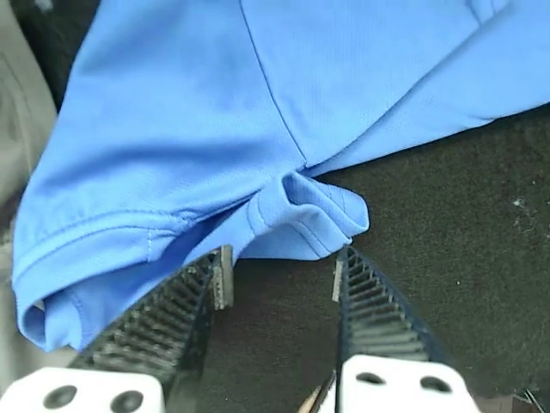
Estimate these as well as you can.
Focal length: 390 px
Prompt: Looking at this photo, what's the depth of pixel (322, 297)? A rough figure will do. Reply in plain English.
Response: From the viewpoint of this photo, pixel (322, 297) is 9 in away.

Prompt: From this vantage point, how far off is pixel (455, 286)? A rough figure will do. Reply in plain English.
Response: From where the picture was taken, pixel (455, 286) is about 9 in away.

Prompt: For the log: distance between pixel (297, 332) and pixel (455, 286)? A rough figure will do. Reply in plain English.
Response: The straight-line distance between pixel (297, 332) and pixel (455, 286) is 4 in.

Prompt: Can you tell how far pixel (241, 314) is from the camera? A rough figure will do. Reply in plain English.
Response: In camera coordinates, pixel (241, 314) has a depth of 9 in.

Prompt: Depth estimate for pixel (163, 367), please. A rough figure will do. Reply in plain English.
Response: The distance from the camera to pixel (163, 367) is 3 in.

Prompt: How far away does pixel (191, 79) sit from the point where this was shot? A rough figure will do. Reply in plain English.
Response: The z-distance from the camera to pixel (191, 79) is 7 in.

